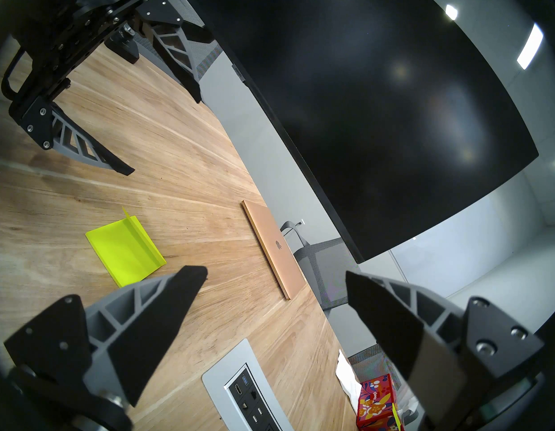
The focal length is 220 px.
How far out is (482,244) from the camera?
197.8cm

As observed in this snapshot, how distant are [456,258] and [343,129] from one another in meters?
2.523

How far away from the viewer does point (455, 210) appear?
0.970ft

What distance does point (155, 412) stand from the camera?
0.551 feet

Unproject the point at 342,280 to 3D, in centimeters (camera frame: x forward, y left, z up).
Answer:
(124.4, -37.9, -37.7)

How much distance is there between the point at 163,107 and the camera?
512mm

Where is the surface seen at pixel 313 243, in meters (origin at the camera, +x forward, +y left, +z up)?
(2.532, -0.428, -0.320)

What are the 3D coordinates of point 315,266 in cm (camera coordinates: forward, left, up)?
(138.0, -24.7, -32.4)

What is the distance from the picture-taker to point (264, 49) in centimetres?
35.9

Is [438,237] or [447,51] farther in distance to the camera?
[438,237]

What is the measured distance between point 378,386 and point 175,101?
1.123 meters

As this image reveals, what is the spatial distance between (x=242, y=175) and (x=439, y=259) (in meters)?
2.326

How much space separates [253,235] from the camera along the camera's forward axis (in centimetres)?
60.1

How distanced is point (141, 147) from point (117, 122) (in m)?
0.058

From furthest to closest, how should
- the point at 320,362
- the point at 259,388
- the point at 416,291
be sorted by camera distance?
the point at 320,362
the point at 259,388
the point at 416,291

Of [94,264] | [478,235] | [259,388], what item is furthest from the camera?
[478,235]

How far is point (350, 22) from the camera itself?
0.306m

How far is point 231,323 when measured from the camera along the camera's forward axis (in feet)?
1.122

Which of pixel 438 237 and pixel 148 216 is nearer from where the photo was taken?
pixel 148 216

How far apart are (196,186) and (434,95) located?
46.4 cm

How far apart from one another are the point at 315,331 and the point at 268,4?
2.636ft

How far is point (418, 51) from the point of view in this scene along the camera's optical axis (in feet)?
0.920

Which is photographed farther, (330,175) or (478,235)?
(478,235)
